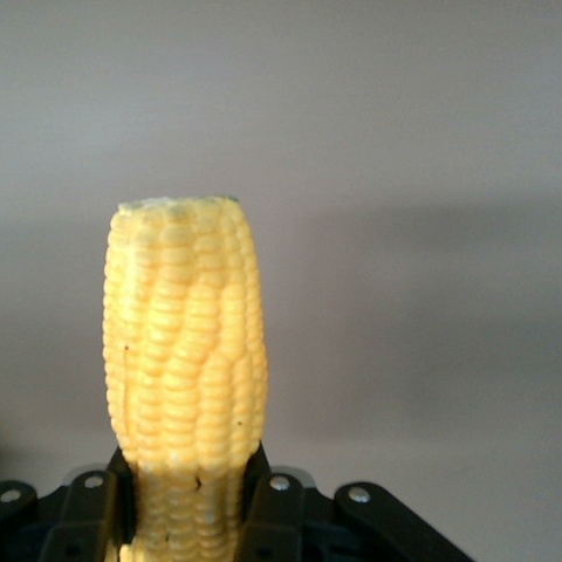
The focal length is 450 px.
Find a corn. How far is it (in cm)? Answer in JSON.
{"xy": [183, 313], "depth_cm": 11.2}
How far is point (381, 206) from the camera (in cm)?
28.7
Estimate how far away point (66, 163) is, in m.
0.316
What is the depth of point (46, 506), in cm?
11.2
